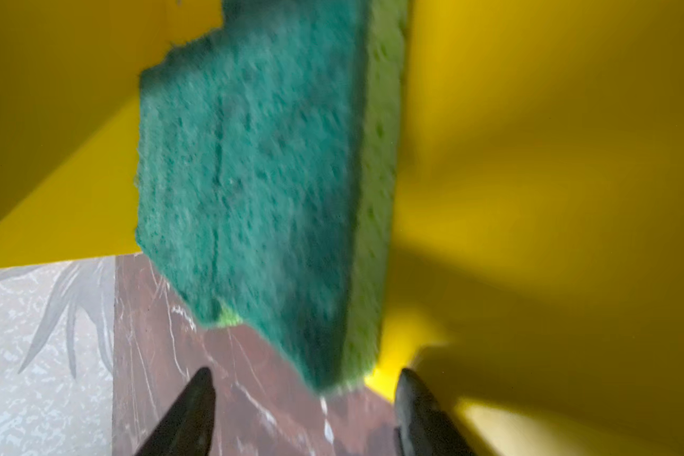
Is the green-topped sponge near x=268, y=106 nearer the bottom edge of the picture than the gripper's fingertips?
no

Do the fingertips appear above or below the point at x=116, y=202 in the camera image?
below

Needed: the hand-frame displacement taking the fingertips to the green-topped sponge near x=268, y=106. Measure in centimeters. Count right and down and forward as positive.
[-0.8, -5.6, 4.8]

